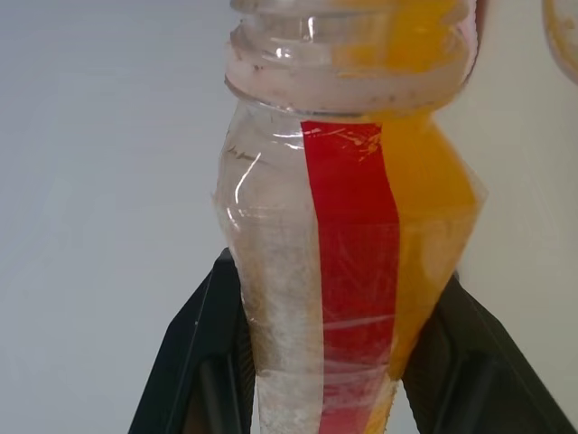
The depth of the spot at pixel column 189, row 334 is 0.062 metres.
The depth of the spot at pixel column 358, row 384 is 0.072 metres.
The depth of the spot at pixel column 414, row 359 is 0.071 metres.
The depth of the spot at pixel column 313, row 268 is 0.060 metres.
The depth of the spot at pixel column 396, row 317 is 0.064 metres.
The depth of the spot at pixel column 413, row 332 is 0.066 metres.
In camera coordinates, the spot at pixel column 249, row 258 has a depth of 0.063 metres.
